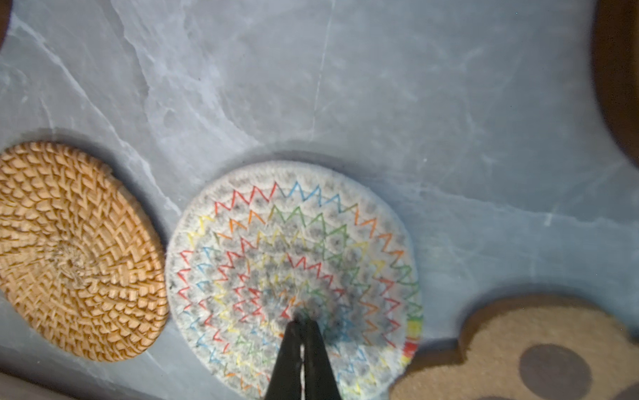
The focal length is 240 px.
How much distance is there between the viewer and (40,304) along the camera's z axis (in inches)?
4.61

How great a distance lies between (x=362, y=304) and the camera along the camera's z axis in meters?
0.09

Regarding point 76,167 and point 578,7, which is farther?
point 76,167

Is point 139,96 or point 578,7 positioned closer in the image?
point 578,7

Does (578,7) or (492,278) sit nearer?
(578,7)

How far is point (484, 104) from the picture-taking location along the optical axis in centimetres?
7.6

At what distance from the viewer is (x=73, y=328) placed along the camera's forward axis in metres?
0.12

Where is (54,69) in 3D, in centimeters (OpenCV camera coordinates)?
(-10.9, -5.0, 9.1)

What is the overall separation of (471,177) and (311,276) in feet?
0.21

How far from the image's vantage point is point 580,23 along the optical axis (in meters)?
0.07

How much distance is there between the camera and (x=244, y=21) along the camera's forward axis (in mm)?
78

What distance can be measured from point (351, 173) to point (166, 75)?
0.08 meters

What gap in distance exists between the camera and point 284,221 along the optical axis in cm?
8.7

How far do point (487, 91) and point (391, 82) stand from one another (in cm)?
2.8

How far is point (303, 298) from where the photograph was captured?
0.307 ft

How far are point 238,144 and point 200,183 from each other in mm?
23

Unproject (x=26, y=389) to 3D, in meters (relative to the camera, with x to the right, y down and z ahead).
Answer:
(-0.174, 0.106, 0.133)
